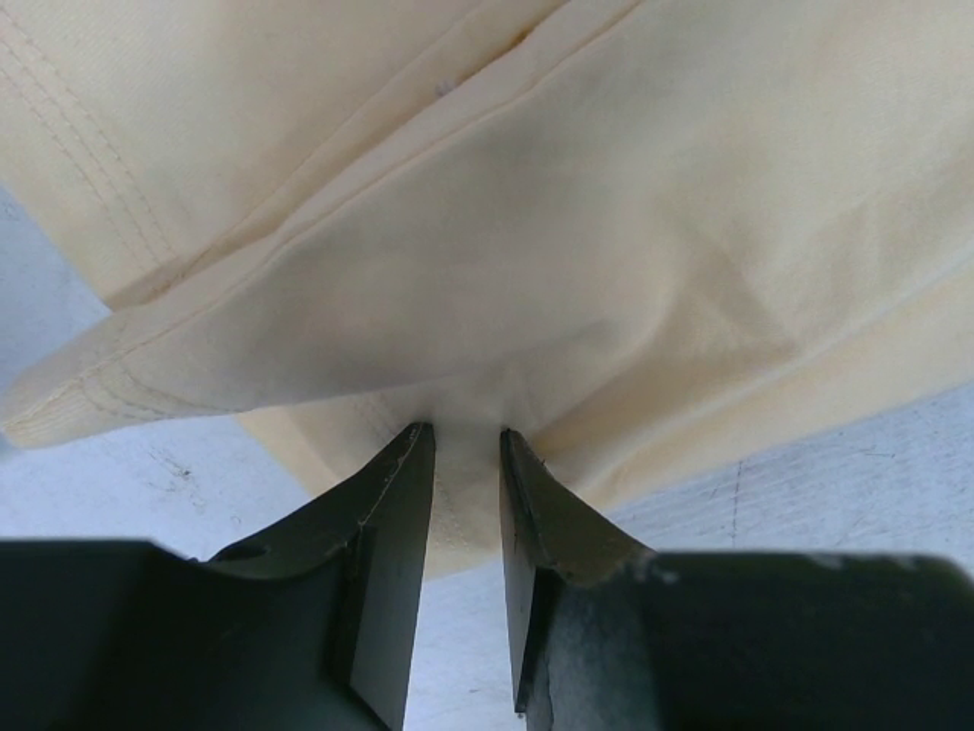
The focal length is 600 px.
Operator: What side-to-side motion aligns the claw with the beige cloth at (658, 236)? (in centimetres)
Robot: right 3.8
